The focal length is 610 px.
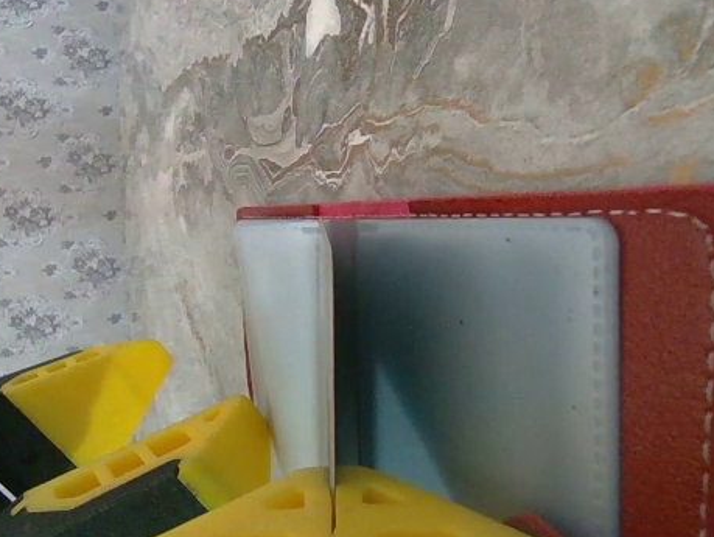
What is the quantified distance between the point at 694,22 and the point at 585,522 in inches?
2.28

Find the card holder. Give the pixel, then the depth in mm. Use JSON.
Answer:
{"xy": [675, 360], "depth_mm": 64}

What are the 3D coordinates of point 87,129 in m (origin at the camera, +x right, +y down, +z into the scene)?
(-0.294, -0.152, 0.648)

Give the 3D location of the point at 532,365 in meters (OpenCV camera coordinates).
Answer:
(0.023, 0.013, 0.081)

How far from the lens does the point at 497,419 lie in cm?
8.8

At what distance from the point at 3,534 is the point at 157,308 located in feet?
1.007

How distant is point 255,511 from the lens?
7.5 centimetres

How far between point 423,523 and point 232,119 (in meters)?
0.183

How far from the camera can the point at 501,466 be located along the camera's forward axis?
0.088m

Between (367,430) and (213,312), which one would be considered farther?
(213,312)

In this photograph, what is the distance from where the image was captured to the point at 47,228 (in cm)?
63.0

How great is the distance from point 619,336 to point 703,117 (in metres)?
0.025

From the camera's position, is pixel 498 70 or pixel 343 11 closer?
pixel 498 70

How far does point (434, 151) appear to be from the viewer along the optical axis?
0.107 m

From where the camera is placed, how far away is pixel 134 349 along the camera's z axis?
249 millimetres

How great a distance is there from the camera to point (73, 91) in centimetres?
64.2

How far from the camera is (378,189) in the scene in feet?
0.413

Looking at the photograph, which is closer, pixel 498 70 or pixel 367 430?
pixel 498 70
